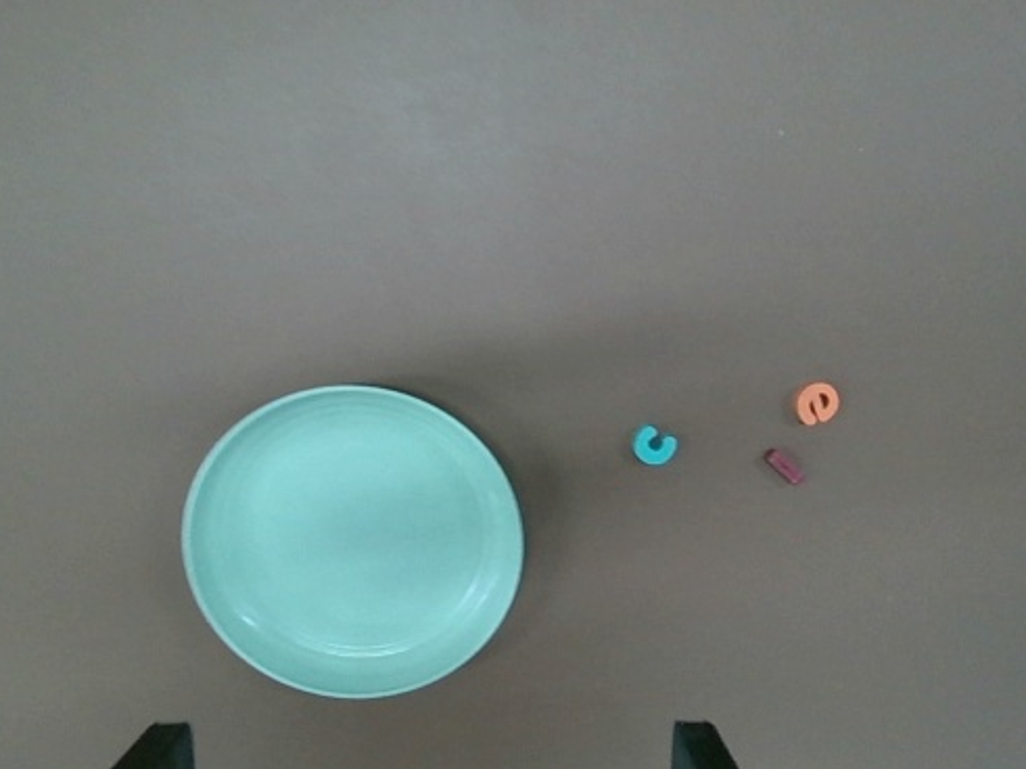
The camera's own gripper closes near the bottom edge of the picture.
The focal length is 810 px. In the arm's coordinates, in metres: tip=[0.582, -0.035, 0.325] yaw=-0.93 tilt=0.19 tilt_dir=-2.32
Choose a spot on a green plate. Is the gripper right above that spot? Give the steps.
Green plate: pixel (352, 523)
Spot straight below the gripper: (449, 387)
Error right in the picture ≈ -0.062 m
Error up in the picture ≈ -0.081 m
Picture right, in the arm's axes = (cos(yaw), sin(yaw)) = (cos(-0.93), sin(-0.93)) = (0.598, -0.802)
Picture up, in the arm's axes = (-sin(yaw), cos(yaw)) = (0.802, 0.598)
Move = error right × picture right + error up × picture up = -0.062 × (0.598, -0.802) + (-0.081) × (0.802, 0.598) = (-0.102, 0.001) m
Target = tip + move = (0.582, -0.035) + (-0.102, 0.001) = (0.480, -0.034) m
Length of the move = √((-0.102)² + 0.001²) = 0.102 m
Lined up (within 0.02 m)? 0.102 ≥ 0.02, so no
